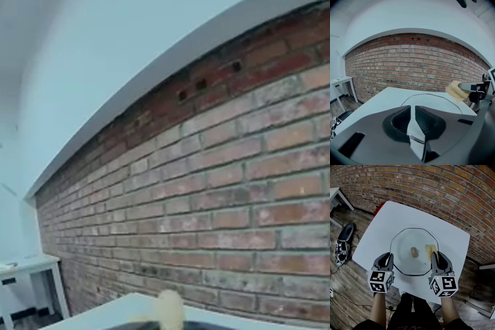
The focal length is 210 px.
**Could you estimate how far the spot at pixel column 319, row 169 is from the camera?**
Approximately 38.3 cm

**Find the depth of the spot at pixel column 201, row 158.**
Approximately 60.6 cm

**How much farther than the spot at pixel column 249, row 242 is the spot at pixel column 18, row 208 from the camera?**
Approximately 161.4 cm

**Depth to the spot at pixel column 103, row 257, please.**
Approximately 97.9 cm

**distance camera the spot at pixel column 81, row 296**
Approximately 120.9 cm

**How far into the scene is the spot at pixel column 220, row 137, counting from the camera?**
Approximately 56.7 cm

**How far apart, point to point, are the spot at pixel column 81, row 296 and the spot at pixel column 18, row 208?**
Approximately 146.4 cm

